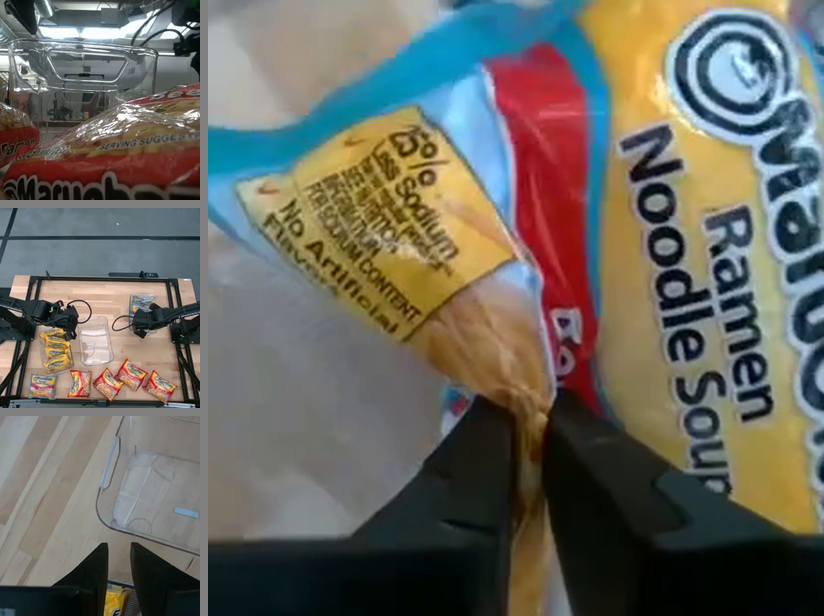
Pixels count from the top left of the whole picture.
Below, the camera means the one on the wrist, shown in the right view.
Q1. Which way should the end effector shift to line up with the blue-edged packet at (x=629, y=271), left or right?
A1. Right, judging by the image.

